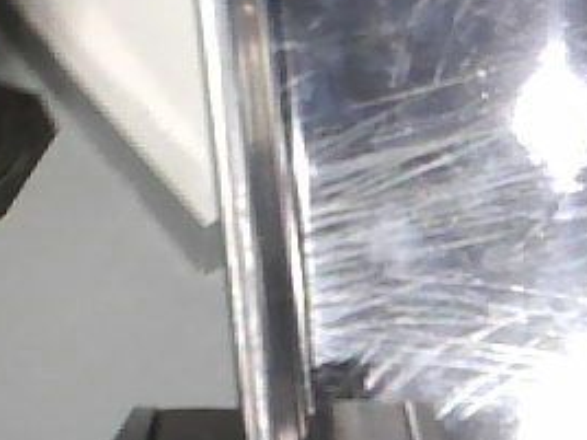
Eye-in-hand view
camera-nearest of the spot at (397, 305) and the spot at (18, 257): the spot at (397, 305)
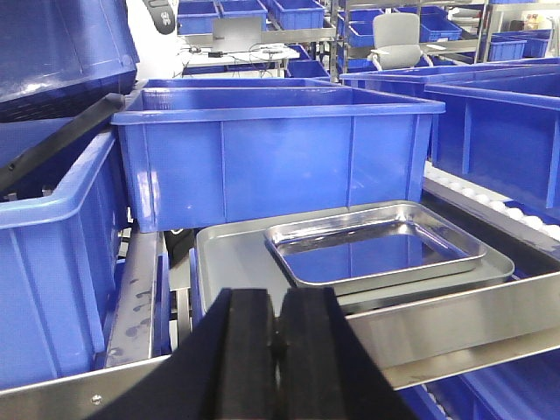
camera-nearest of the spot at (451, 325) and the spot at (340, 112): the spot at (451, 325)
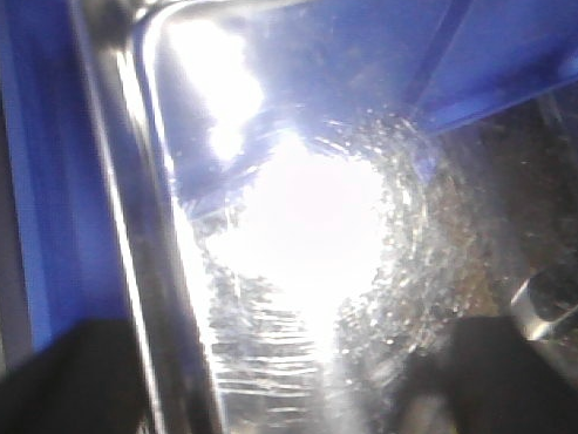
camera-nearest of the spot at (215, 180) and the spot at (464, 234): the spot at (215, 180)
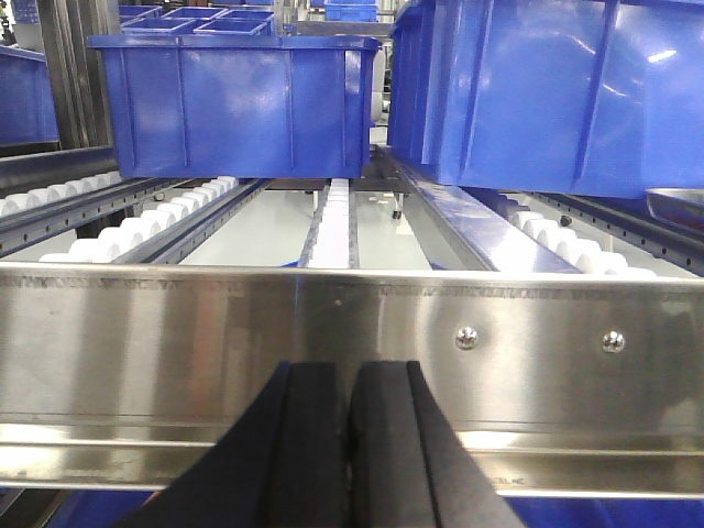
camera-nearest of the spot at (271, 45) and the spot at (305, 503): the spot at (305, 503)
